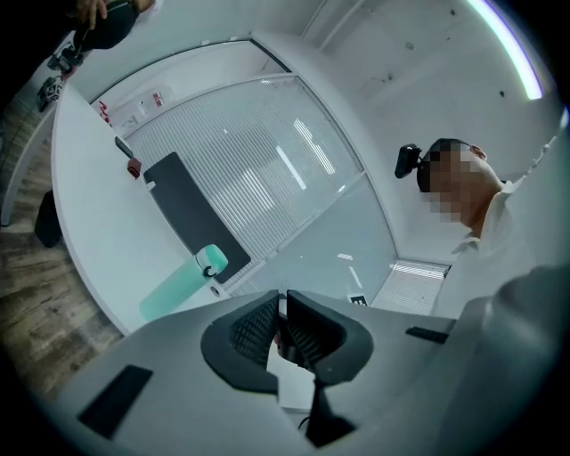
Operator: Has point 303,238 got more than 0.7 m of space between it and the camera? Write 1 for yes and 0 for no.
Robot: 1
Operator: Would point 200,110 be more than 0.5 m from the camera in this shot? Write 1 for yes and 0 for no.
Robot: 1
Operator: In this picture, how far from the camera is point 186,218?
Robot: 0.658 m
